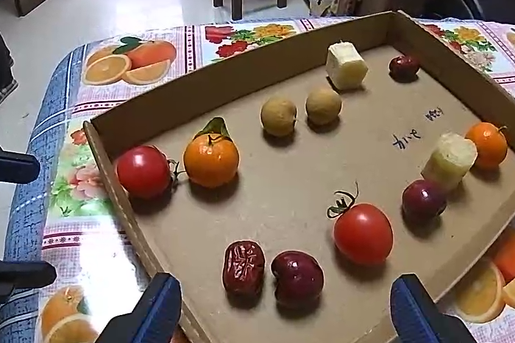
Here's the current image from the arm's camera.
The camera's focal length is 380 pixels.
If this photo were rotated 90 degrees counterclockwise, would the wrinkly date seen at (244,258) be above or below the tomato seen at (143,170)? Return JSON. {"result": "above"}
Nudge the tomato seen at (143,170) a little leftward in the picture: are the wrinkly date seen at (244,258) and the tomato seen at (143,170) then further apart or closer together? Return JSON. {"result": "further apart"}
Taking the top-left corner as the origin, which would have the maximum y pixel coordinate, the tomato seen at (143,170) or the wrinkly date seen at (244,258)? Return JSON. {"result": "the wrinkly date"}
